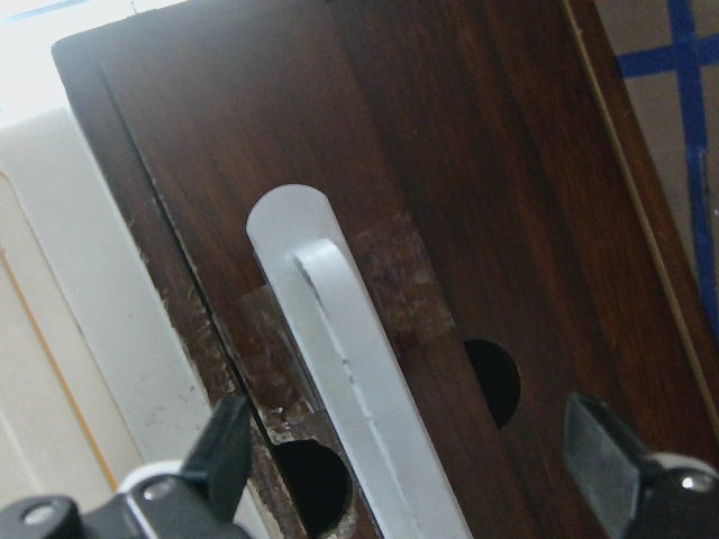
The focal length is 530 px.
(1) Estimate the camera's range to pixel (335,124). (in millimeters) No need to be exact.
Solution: 187 millimetres.
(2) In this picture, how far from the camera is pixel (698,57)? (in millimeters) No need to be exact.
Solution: 190 millimetres.
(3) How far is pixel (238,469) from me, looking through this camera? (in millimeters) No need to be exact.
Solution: 128 millimetres.
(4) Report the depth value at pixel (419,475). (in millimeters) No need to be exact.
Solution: 159 millimetres.
